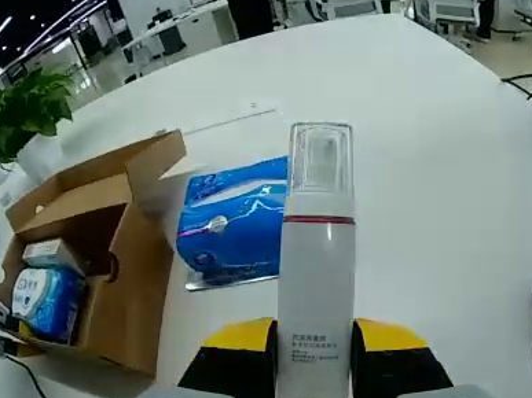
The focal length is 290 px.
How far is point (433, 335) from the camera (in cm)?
19.3
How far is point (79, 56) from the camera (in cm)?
397.7
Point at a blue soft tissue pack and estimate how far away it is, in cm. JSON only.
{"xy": [233, 212], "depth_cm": 24.3}
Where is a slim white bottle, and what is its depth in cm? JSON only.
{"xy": [318, 243], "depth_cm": 10.3}
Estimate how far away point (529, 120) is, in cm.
34.4
